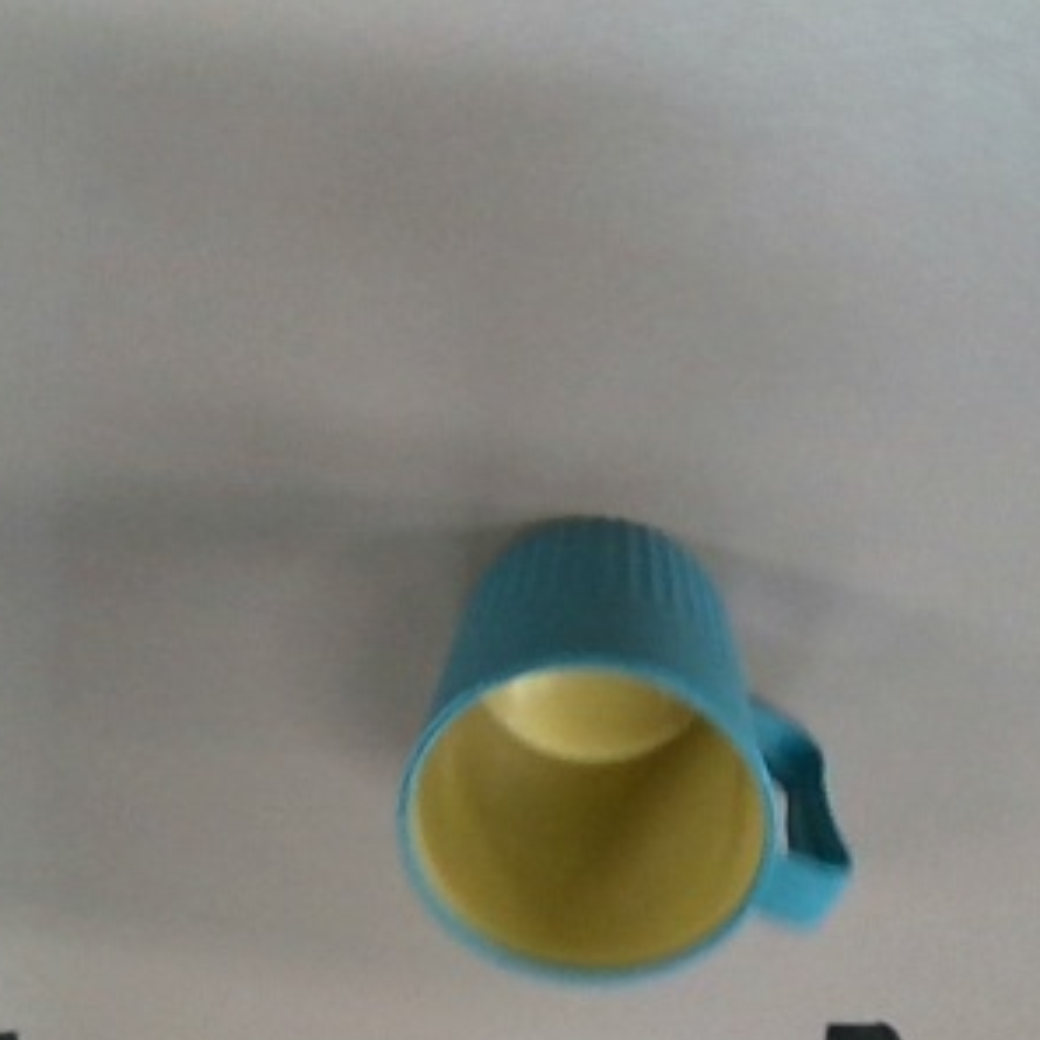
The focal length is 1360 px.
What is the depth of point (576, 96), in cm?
31.9
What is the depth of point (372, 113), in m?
0.33
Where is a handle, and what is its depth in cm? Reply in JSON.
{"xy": [807, 877], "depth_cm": 32.6}
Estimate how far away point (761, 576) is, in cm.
36.0
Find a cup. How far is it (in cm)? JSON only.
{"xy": [604, 807], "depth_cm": 36.7}
